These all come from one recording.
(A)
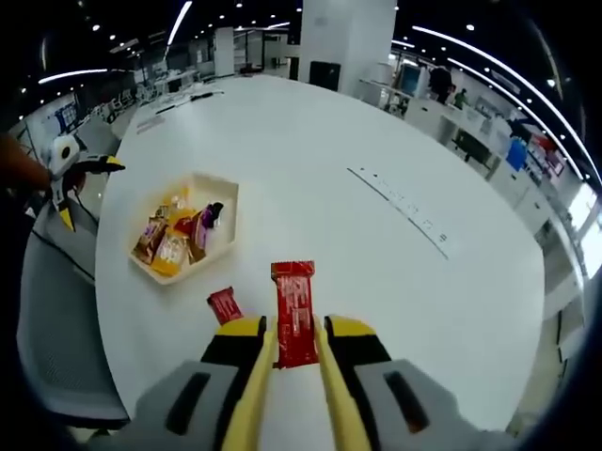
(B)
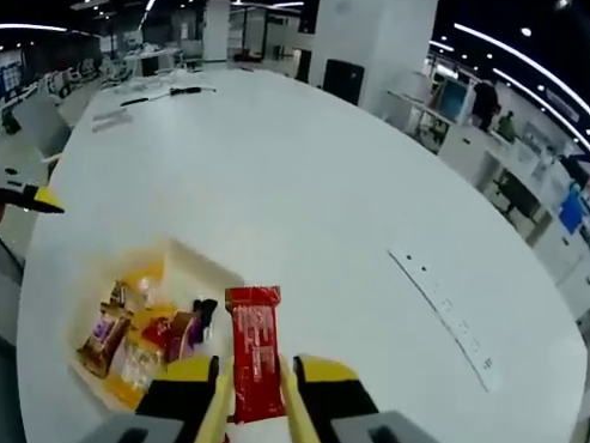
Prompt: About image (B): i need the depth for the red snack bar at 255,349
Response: About 124 mm.

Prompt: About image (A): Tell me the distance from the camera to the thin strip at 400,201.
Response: About 367 mm.

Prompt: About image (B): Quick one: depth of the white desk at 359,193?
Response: About 509 mm.

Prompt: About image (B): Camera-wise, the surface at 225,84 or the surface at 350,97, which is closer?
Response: The surface at 225,84.

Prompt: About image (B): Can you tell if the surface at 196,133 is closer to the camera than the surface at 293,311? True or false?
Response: False.

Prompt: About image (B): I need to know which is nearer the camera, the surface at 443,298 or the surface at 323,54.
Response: The surface at 443,298.

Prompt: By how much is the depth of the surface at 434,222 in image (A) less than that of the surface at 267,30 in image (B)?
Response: 4671 mm.

